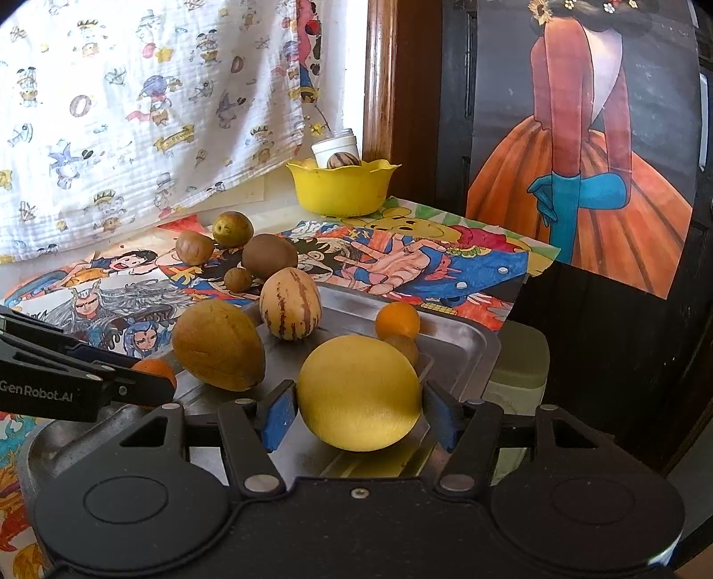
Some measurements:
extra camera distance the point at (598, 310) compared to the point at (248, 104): 7 inches
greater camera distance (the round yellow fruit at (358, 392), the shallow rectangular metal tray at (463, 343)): the shallow rectangular metal tray
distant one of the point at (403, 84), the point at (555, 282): the point at (555, 282)
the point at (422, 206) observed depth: 26 inches
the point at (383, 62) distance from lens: 22 inches
